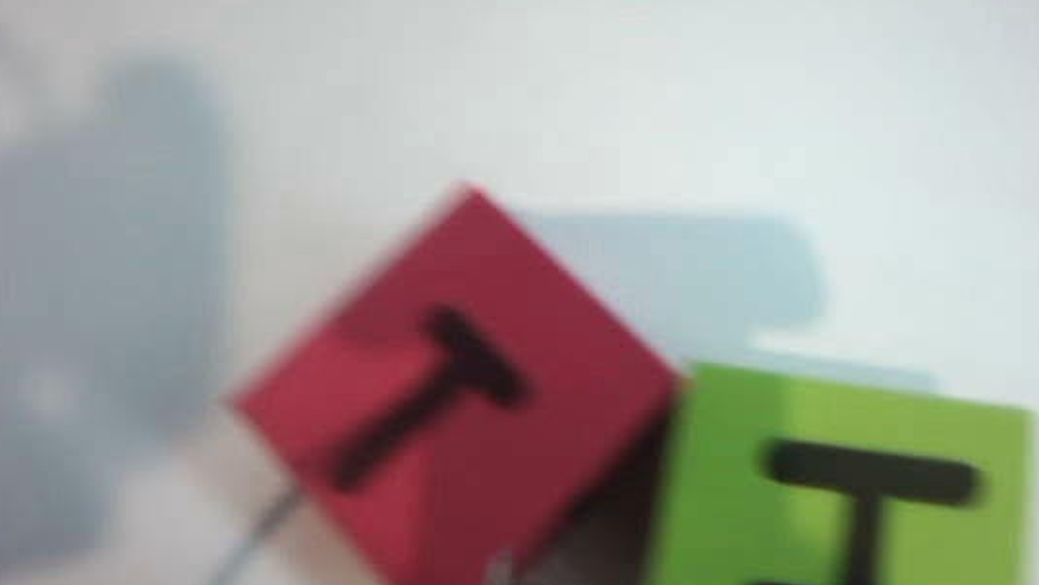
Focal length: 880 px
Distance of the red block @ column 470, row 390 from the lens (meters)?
0.135 m.
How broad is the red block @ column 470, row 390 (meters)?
0.051 m.
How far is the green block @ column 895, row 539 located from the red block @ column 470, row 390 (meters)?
0.065 m.
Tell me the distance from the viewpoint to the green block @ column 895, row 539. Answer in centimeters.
12.4 cm.
